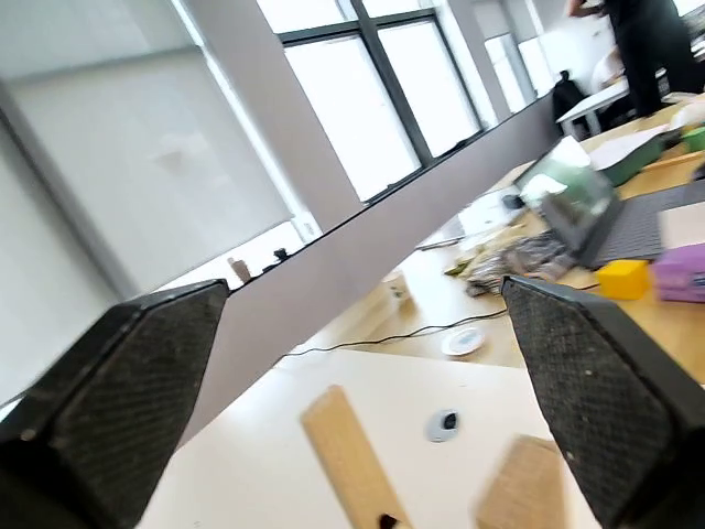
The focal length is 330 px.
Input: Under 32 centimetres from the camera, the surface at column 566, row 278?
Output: No.
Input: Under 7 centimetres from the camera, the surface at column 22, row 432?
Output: Yes.
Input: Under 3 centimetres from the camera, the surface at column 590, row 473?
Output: No.
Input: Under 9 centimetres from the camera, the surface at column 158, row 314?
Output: Yes.
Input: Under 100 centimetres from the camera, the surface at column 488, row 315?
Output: Yes.
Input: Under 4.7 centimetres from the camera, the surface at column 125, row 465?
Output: No.
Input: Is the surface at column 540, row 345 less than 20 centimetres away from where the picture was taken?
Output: Yes.
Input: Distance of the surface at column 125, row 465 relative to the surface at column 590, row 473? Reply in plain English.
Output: roughly 8.7 centimetres
